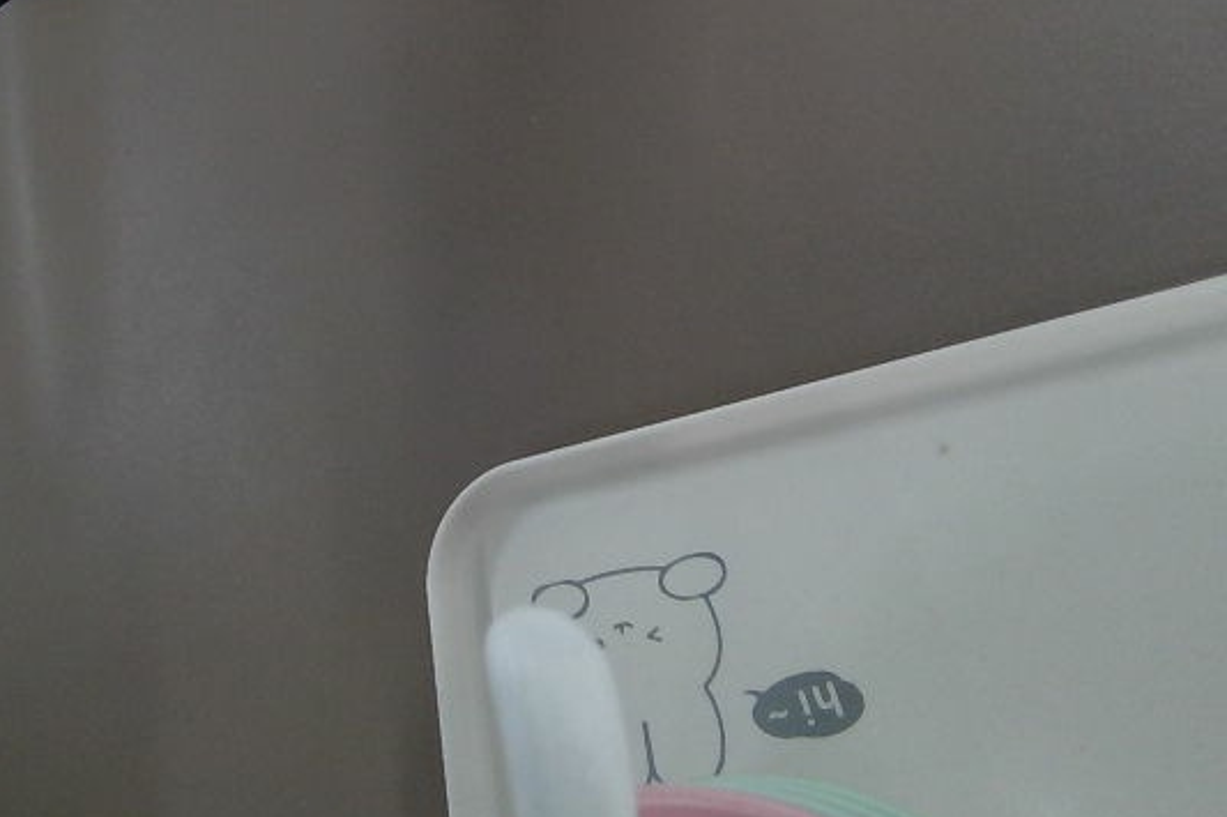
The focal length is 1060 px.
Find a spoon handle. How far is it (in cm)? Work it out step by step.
Pixel: (560, 792)
Edge pixels: (512, 802), (633, 783)
Size in pixels = sqrt((633 - 512)^2 + (802 - 783)^2) = 122 px
Physical size: about 2.4 cm
Distance = focal length * physical size / size in pixels = 1060 * 2.4 / 122 = 20.9 cm
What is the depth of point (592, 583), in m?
0.309
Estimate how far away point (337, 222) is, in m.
0.389
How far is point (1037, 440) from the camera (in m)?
0.259
